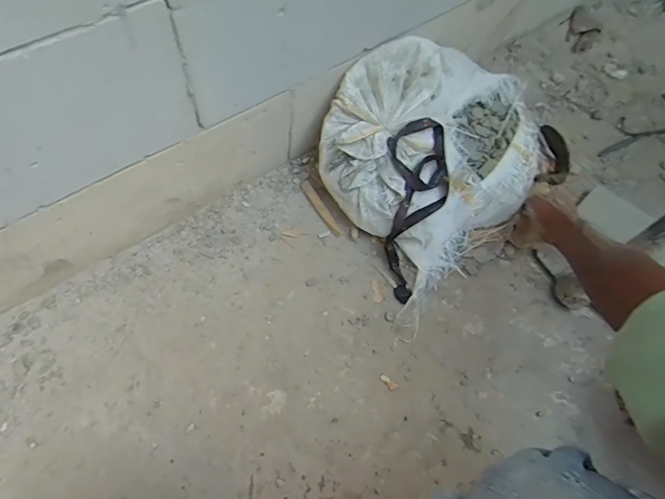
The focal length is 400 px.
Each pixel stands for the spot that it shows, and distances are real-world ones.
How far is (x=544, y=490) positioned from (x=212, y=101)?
548mm

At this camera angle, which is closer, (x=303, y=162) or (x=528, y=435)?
(x=528, y=435)

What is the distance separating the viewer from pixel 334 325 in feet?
2.264

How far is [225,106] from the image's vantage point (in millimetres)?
571

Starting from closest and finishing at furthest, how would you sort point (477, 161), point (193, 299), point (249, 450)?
point (249, 450) < point (193, 299) < point (477, 161)

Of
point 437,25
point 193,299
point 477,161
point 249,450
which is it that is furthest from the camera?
point 437,25

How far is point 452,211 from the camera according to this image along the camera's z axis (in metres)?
0.727

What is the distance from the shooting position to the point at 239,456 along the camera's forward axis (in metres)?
0.584

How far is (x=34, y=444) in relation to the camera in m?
0.554

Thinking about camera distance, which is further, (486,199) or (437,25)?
(437,25)

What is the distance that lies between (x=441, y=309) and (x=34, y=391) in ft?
2.212

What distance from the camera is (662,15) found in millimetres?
1161

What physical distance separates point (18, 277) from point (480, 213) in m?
0.766

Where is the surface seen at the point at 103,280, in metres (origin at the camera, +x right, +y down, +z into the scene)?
(-0.401, 0.054, 0.669)

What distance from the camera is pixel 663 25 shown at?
45.01 inches

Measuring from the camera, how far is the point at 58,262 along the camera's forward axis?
1.979 feet

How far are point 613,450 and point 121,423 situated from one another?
0.747 metres

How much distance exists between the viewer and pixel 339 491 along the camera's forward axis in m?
0.583

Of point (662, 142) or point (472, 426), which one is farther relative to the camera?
point (662, 142)

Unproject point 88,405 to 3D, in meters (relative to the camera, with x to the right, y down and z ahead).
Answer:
(-0.378, 0.241, 0.588)

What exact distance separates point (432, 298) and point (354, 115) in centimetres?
34.6

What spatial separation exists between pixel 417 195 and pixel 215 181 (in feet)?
1.167

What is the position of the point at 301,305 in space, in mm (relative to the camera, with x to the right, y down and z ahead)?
(-57, 99, 701)
